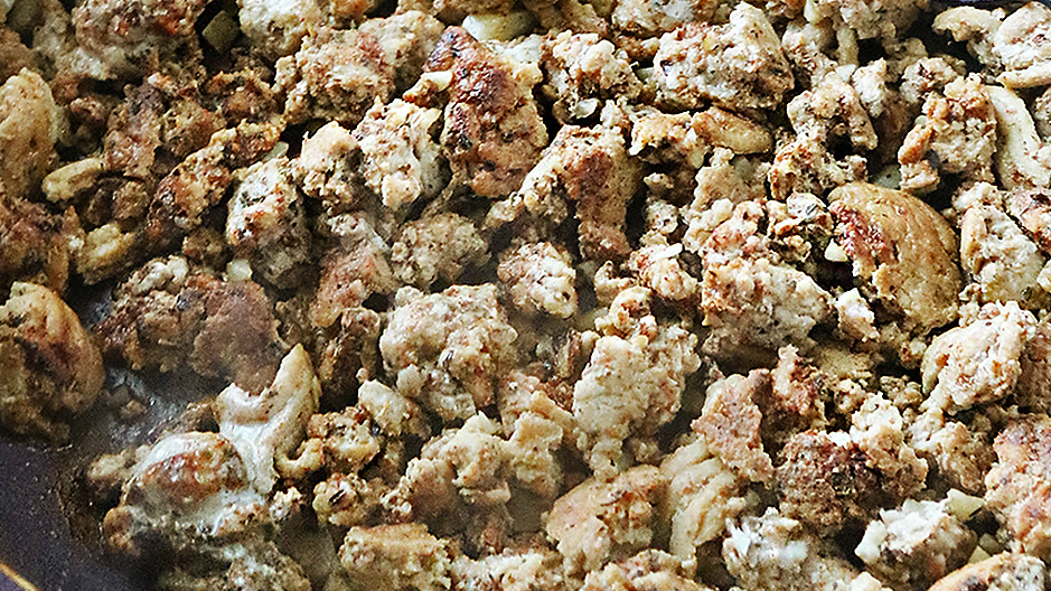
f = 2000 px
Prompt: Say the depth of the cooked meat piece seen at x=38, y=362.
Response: Approximately 33.4 cm

